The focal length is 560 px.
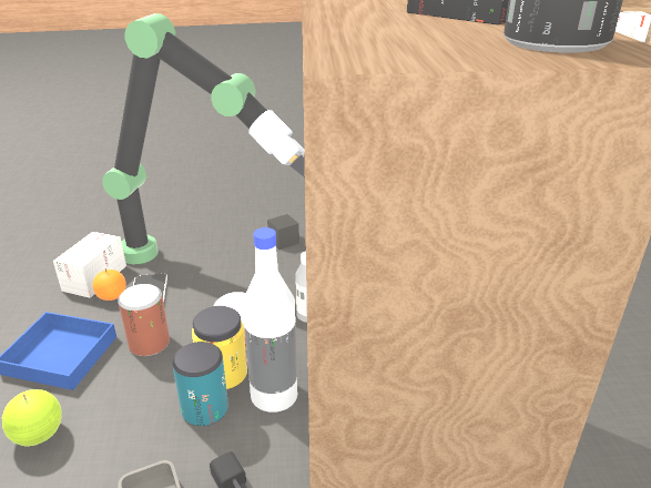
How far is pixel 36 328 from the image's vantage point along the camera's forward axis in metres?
0.999

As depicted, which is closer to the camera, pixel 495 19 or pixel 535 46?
pixel 535 46

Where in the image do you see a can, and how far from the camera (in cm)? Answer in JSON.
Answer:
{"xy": [201, 383], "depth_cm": 79.5}

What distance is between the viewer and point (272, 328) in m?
0.784

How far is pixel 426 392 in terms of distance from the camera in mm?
437

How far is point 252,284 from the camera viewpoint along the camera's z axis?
78.0 centimetres

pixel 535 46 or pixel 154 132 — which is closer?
pixel 535 46

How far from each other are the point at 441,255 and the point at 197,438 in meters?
0.596

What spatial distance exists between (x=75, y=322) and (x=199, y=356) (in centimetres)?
34.3

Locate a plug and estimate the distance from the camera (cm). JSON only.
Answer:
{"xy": [229, 475], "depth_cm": 73.7}

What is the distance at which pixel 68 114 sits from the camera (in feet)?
6.960

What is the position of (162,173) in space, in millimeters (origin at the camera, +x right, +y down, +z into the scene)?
(-489, -211, 1642)

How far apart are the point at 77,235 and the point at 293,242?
0.533 metres

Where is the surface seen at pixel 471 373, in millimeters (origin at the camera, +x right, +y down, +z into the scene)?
(109, 97, 428)

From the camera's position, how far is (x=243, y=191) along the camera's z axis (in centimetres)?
153.9

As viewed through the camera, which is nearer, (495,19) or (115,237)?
(495,19)

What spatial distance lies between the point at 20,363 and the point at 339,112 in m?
0.878

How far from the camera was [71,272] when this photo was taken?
109.2cm

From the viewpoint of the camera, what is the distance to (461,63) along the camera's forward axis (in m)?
0.334
